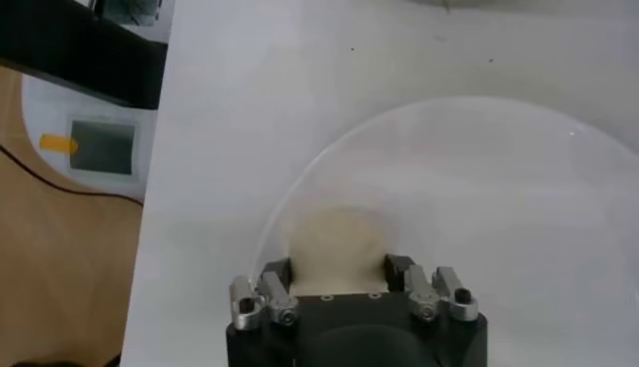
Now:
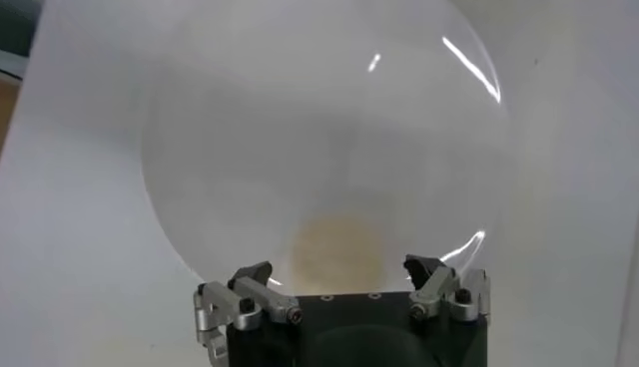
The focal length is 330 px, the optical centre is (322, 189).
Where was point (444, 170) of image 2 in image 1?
[611, 337]
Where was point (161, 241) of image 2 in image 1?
out of view
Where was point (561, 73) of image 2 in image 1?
out of view
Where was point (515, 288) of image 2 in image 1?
out of view
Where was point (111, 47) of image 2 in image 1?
[202, 248]
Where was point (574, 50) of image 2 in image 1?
out of view
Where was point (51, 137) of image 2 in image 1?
[157, 353]
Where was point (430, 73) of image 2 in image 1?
[567, 213]
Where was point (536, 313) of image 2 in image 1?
out of view
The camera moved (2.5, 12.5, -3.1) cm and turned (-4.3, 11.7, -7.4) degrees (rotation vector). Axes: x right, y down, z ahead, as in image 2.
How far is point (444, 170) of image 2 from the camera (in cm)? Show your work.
In image 1: (611, 337)
Lens distortion: small
Without the rotation = (611, 337) rotated by (4.3, -11.7, 7.4) degrees = (487, 317)
Parallax in y = 317 - 170 = 147 px
Pixels from centre = 317 - 189 = 128 px
Depth = (focal length * move down - pixels from centre * move ahead) / parallax = (330 * 12.5 - 128 * (-3.1)) / 147 = (4125 - (-396.8)) / 147 = 4521.8 / 147 = 30.8 cm
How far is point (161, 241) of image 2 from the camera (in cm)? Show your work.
In image 1: out of view, so can't triangulate
Depth by eye ≈ 26.1 cm
